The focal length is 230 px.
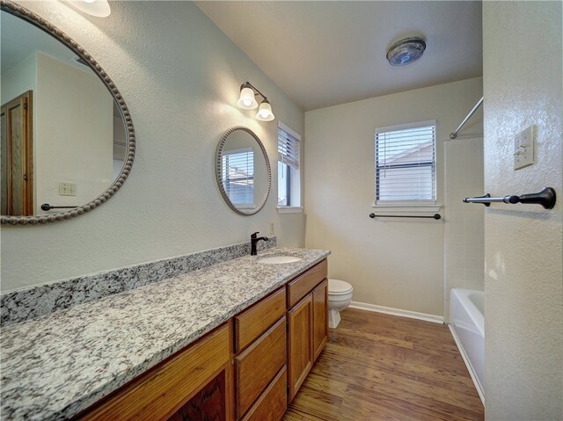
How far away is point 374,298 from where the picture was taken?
2572 mm

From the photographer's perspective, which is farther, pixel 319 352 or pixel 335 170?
pixel 335 170

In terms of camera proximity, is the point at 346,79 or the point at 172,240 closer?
the point at 172,240

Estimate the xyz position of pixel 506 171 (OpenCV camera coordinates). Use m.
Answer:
(0.82, -0.14, 0.83)

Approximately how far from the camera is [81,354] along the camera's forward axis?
0.56m

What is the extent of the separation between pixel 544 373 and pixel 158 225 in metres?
1.50

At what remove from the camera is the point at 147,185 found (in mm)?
1132

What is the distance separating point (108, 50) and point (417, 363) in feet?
8.67

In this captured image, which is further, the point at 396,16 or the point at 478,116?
the point at 478,116

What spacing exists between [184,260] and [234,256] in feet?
1.38

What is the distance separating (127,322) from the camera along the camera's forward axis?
2.39 ft

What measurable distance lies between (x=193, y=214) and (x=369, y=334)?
1894mm

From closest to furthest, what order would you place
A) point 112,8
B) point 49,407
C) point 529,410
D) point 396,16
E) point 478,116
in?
point 49,407 → point 529,410 → point 112,8 → point 396,16 → point 478,116

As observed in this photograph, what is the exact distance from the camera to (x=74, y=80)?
2.92 feet

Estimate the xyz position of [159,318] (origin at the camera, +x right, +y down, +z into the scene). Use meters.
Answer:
(-0.40, 0.36, 0.75)

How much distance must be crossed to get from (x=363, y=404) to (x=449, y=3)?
2479 millimetres

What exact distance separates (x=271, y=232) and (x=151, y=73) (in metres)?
1.47

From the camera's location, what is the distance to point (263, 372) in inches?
40.3

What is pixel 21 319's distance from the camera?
730mm

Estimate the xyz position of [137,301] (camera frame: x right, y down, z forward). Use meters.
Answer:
(-0.56, 0.36, 0.89)

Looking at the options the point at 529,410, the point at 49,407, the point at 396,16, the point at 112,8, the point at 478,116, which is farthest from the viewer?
the point at 478,116

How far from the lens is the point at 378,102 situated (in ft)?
8.37

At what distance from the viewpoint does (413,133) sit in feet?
7.98
